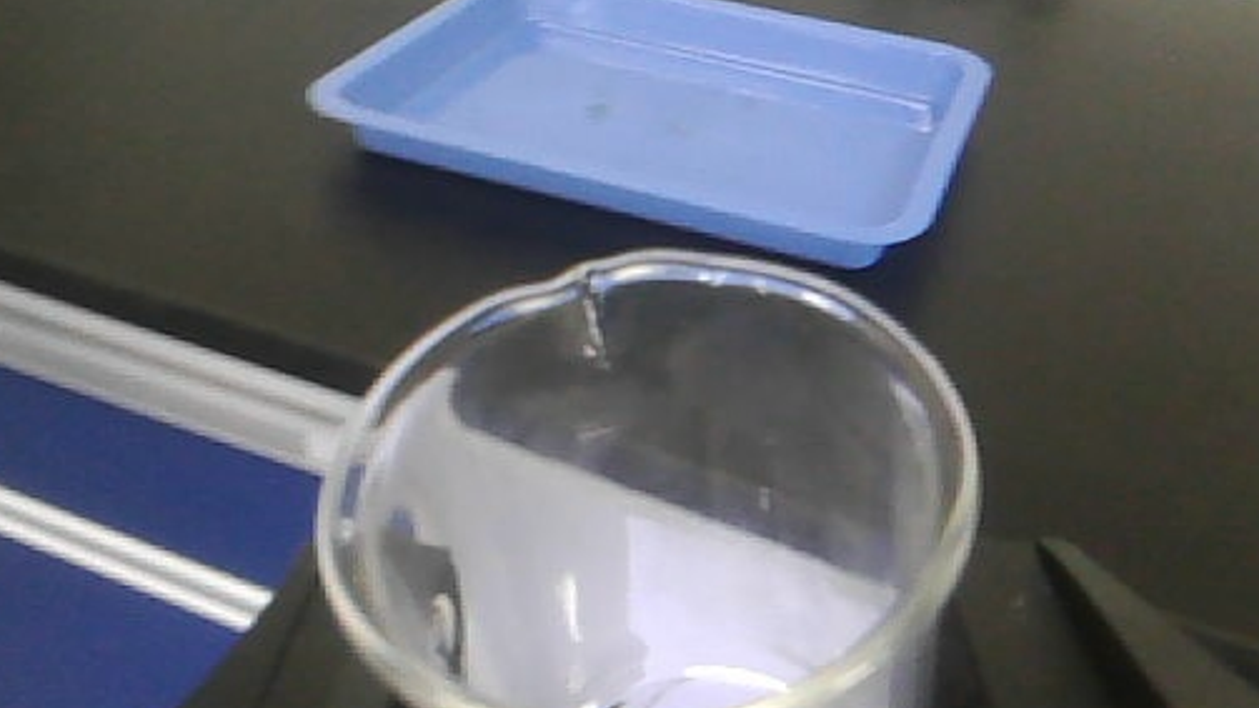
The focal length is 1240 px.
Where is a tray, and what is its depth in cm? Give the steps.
Position in the image: (772, 131)
Edge pixels: (389, 35), (951, 169)
Span in pixels = sqrt((951 - 389)**2 + (169 - 35)**2) = 578 px
True span ~ 32.8 cm
Depth = focal length * true span / span in pixels = 1240 * 32.8 / 578 = 70.4 cm
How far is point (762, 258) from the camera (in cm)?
58.0
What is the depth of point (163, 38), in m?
0.767
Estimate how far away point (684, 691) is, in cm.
12.3
